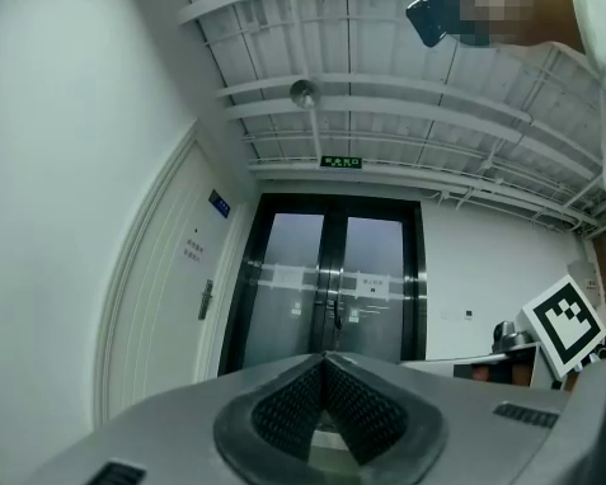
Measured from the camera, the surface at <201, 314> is 1475 mm away.
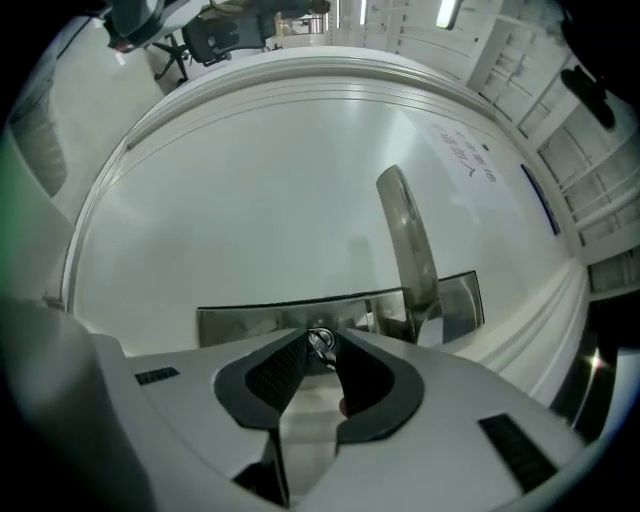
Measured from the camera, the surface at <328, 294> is 139 mm away.
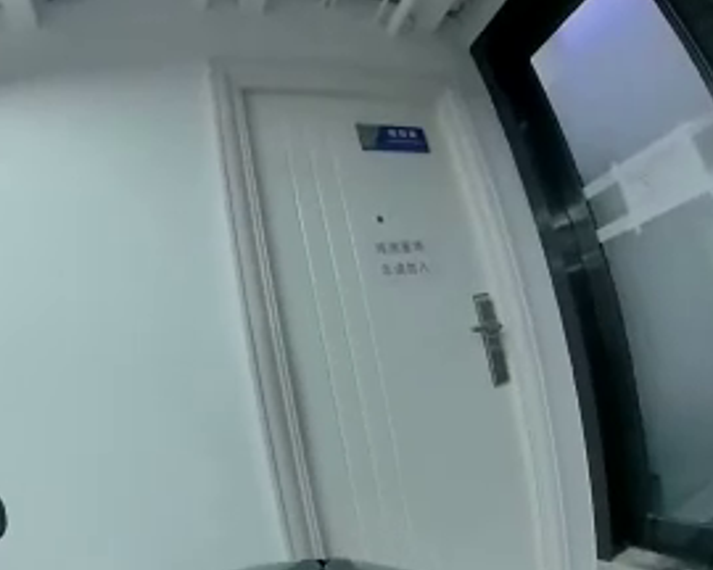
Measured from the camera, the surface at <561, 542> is 1209 mm away.
